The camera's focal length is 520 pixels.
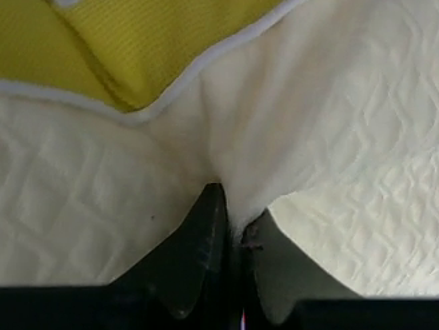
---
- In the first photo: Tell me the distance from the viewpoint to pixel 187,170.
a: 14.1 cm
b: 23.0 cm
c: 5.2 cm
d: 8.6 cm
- a
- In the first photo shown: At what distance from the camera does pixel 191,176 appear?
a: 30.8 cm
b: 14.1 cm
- b
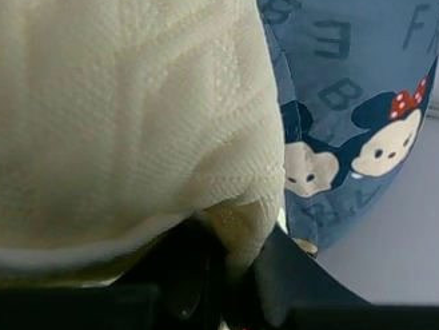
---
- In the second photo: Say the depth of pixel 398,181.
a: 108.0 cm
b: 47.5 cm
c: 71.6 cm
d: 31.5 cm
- a
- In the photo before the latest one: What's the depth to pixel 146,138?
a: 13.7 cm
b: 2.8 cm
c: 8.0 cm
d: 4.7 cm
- a
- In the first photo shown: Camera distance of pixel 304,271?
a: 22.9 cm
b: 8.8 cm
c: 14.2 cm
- b
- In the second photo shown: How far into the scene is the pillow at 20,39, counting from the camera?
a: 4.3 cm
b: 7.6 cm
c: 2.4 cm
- b
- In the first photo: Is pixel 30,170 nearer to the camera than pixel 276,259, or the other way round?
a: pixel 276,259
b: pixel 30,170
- a
